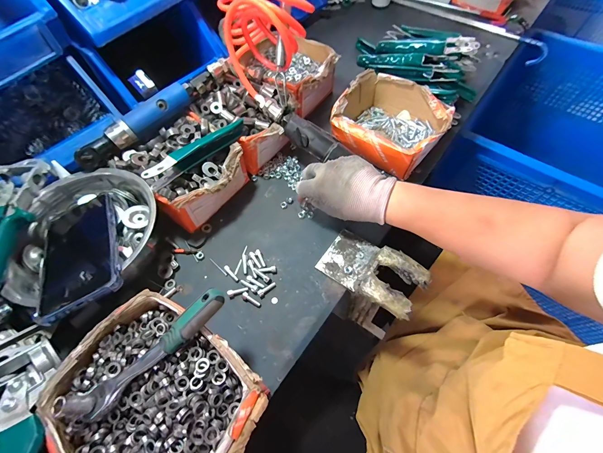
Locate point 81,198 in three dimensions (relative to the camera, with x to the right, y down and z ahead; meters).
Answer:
(-0.312, -0.040, 0.386)

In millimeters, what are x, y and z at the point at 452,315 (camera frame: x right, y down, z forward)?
(246, 145, 443)

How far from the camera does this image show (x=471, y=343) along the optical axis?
373mm

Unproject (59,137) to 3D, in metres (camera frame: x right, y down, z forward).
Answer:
(-0.399, -0.147, 0.449)

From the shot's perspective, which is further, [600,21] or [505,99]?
[600,21]

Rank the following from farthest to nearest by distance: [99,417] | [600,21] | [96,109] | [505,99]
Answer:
1. [600,21]
2. [505,99]
3. [96,109]
4. [99,417]

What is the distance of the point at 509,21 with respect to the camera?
27.87 inches

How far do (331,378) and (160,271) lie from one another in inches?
13.21

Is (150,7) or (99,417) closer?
(99,417)

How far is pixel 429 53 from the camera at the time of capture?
1.573 ft

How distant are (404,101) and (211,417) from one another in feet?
1.767

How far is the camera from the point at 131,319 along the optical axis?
28.5 centimetres

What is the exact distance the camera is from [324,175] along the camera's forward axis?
13.44 inches

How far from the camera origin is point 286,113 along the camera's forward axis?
417 mm

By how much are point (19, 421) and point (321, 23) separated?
0.889 metres

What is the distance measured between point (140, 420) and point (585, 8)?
6.396ft

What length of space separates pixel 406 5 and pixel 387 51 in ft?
1.317

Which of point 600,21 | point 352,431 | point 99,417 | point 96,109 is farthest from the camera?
point 600,21

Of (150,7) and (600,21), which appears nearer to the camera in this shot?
(150,7)

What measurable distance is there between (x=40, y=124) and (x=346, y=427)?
654 millimetres

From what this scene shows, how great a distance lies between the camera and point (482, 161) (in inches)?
25.17

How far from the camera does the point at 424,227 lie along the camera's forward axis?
0.330m

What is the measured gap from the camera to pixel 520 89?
917 mm
